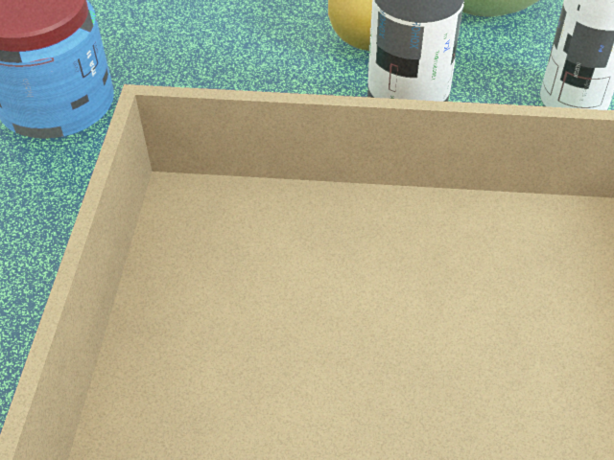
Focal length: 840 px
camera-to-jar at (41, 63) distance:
22.7 inches
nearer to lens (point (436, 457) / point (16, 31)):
point (436, 457)
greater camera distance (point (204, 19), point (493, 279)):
point (204, 19)
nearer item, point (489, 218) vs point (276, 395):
point (276, 395)
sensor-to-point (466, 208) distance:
22.9 inches
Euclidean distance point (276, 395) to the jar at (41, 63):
11.0 inches
